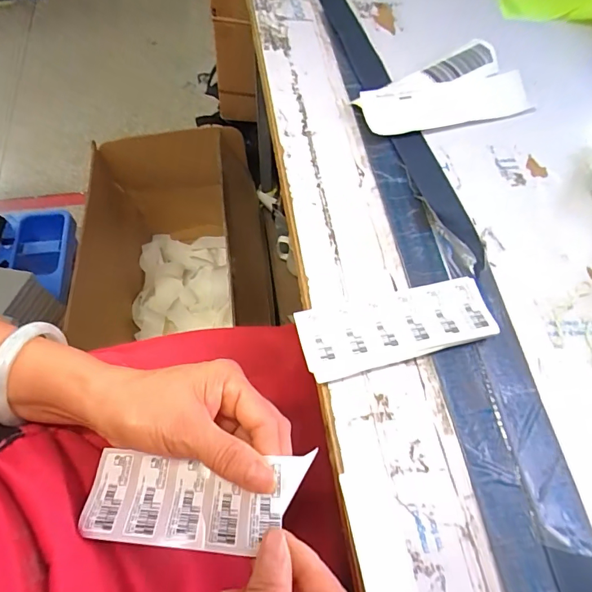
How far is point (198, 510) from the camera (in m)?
0.239
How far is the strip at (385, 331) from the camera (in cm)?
33.4
